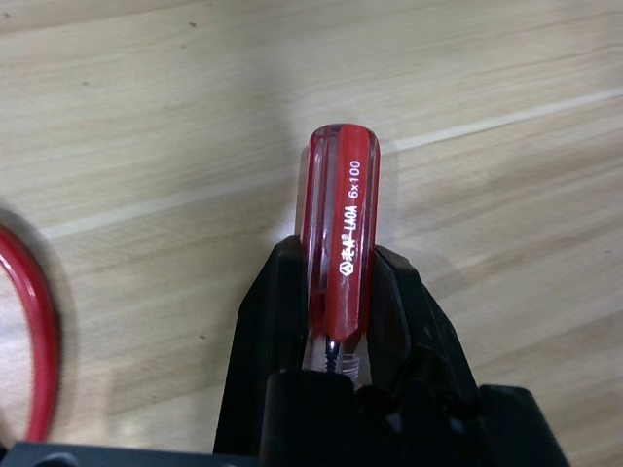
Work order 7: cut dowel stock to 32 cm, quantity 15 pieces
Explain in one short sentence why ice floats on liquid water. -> Ice floats because it is less dense than liquid water.
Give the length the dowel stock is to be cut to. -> 32 cm
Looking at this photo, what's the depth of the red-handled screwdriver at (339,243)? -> 107 mm.
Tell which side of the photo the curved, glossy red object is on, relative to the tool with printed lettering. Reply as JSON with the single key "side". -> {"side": "left"}
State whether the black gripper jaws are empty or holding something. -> Holding something
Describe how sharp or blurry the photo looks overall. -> Slightly soft and blurry
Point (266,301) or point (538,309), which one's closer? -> Point (266,301).
